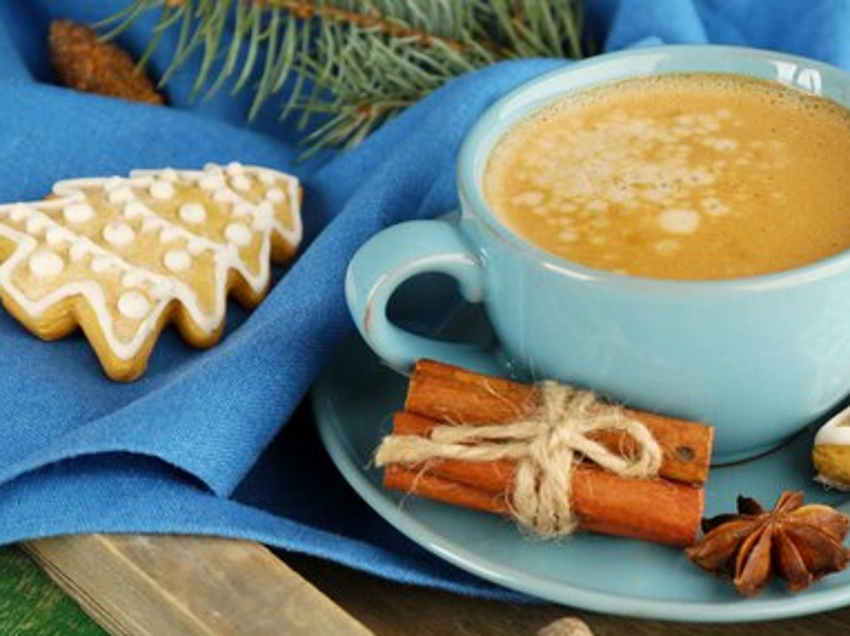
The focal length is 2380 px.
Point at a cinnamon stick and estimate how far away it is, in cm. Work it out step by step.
Pixel: (588, 492)
Opposite edges: (390, 465), (699, 519)
Size in pixels = sqrt((699 - 390)**2 + (519 - 465)**2) = 314 px
Actual size ~ 6.6 cm
Distance from the camera = focal length * actual size / size in pixels = 2380 * 6.6 / 314 = 50.0 cm
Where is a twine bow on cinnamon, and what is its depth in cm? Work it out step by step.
Pixel: (539, 452)
Opposite edges: (372, 459), (661, 450)
Size in pixels = sqrt((661 - 372)**2 + (459 - 450)**2) = 289 px
Actual size ~ 6.1 cm
Distance from the camera = focal length * actual size / size in pixels = 2380 * 6.1 / 289 = 50.2 cm
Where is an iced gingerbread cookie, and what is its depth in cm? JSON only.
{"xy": [141, 254], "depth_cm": 58.2}
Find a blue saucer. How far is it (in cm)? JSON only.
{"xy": [619, 559], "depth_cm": 50.3}
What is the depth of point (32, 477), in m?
0.528
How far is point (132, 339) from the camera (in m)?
0.563
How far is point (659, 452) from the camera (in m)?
0.504
